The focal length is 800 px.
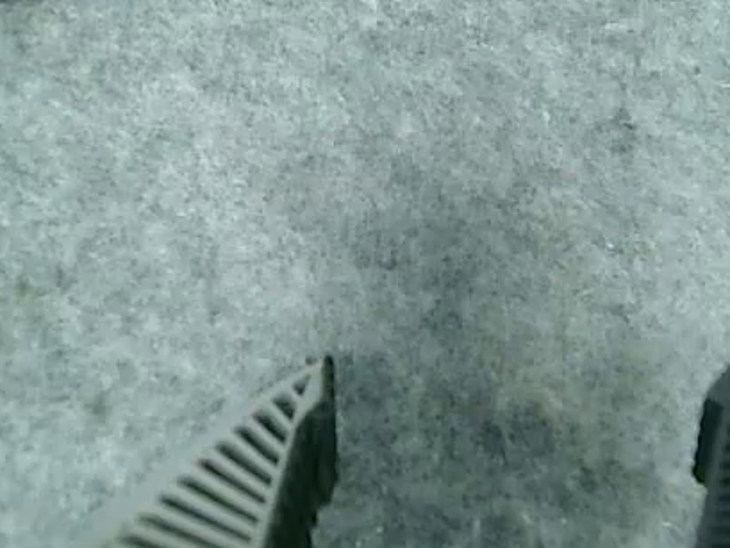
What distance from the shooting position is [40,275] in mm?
137

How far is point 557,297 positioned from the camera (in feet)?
0.518

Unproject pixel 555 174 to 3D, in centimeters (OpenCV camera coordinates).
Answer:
(4.0, -2.1, 16.4)

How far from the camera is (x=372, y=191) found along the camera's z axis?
0.154m

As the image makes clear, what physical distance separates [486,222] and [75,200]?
75 mm

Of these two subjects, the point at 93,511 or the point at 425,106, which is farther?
the point at 425,106

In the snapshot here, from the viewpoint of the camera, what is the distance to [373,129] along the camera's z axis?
0.157m

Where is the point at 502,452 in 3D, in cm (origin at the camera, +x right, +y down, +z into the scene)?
(2.5, 3.3, 14.9)

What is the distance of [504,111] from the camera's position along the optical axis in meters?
0.165

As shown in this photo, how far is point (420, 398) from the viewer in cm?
14.7

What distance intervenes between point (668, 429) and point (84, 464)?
4.16 inches

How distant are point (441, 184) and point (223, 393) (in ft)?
0.188

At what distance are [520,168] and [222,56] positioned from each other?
6.3 centimetres

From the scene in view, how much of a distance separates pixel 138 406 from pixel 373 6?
0.090m

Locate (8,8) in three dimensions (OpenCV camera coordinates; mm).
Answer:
(-63, -47, 146)

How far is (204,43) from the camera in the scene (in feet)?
0.502

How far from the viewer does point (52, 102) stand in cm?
14.4

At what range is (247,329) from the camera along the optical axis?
0.143 meters

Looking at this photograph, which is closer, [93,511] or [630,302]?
[93,511]

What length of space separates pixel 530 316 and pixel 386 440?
0.123 feet
